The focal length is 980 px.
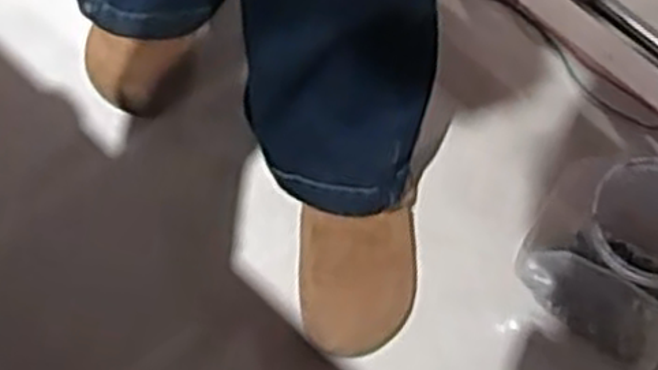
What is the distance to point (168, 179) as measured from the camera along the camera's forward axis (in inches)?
37.81

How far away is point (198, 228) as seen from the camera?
936 millimetres

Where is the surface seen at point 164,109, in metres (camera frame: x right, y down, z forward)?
(-0.164, -0.075, 0.991)

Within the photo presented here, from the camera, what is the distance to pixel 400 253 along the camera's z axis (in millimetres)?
897

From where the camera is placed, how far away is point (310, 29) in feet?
2.374

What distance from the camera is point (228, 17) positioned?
1.006 m

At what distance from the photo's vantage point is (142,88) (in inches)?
37.59

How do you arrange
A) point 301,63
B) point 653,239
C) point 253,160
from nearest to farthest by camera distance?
point 301,63 → point 653,239 → point 253,160

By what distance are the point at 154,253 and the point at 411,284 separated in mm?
241

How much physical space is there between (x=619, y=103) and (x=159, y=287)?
48.8 centimetres

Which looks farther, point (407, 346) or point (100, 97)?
point (100, 97)

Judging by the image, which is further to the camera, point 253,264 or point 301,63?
point 253,264

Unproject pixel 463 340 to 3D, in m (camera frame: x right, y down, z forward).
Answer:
(0.122, 0.141, 0.886)

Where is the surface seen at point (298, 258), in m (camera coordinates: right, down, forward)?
(-0.028, 0.068, 0.909)

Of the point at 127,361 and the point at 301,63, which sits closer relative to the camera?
the point at 301,63

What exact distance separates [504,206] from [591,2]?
0.709 ft

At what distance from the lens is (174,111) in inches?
38.78

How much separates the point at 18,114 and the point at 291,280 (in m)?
0.329

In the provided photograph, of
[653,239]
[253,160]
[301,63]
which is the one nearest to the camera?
[301,63]

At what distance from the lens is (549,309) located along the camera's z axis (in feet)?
2.895

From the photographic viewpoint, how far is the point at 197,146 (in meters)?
0.969

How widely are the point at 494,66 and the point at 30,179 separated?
0.475 metres

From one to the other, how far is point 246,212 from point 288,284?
0.080m
